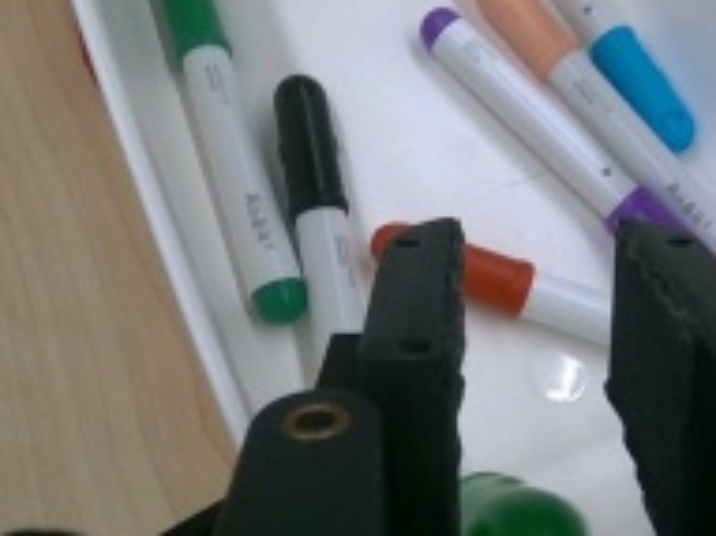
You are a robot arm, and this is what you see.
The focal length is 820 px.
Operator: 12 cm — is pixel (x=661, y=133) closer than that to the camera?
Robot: No
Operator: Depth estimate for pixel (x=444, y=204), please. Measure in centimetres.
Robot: 25.4 cm
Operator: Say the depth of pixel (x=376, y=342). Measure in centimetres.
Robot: 7.9 cm
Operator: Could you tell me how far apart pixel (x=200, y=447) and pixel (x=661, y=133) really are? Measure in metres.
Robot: 0.170 m
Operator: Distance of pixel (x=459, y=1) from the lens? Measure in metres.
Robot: 0.283 m
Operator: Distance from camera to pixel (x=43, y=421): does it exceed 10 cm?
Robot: Yes
